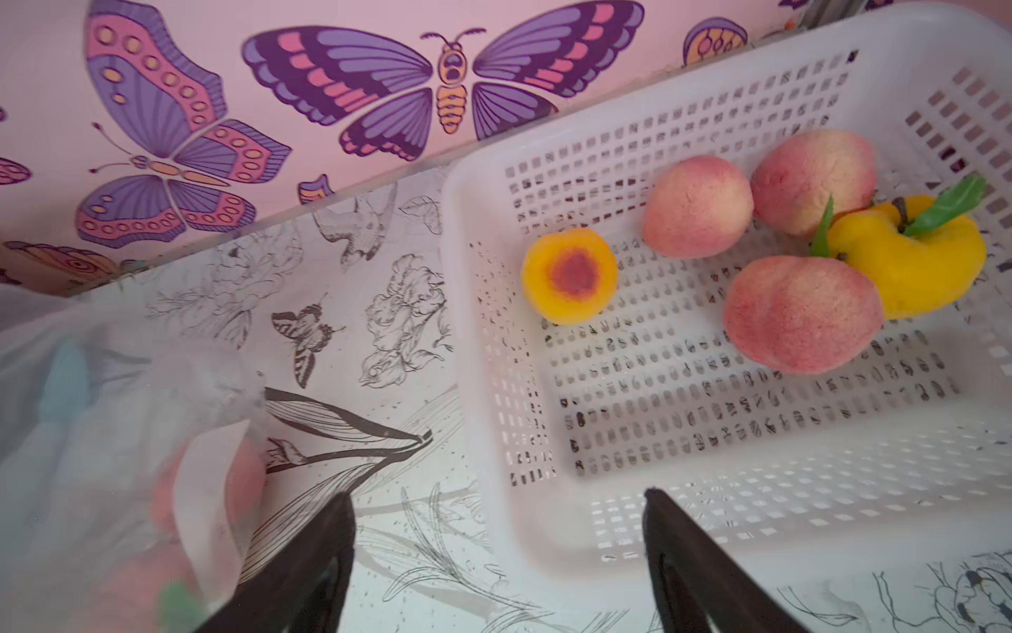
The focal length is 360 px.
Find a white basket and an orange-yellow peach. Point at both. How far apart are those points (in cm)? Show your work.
White basket: pixel (866, 499), depth ≈ 15.6 cm
Orange-yellow peach: pixel (571, 267), depth ≈ 25.4 cm
Offset across the image ≈ 15.2 cm
Depth offset = 25.4 - 15.6 = 9.8 cm
Straight-line distance = √(offset across the image² + depth offset²) = √(15.2² + 9.8²) = 18.1 cm
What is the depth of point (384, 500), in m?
0.29
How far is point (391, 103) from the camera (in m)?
0.38
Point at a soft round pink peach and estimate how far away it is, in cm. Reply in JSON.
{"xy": [697, 216], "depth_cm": 24.8}
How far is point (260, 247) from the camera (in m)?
0.43
